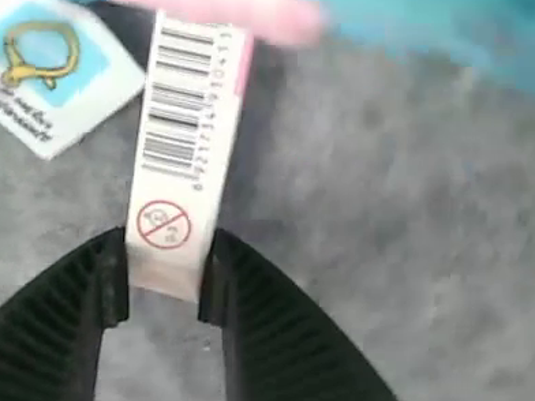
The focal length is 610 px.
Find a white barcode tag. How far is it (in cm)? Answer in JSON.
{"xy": [184, 141], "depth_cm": 10.8}
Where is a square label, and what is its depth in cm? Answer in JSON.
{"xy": [25, 66], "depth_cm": 10.6}
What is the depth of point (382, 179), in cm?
12.7
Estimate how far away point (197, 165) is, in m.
0.11
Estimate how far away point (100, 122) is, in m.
0.12
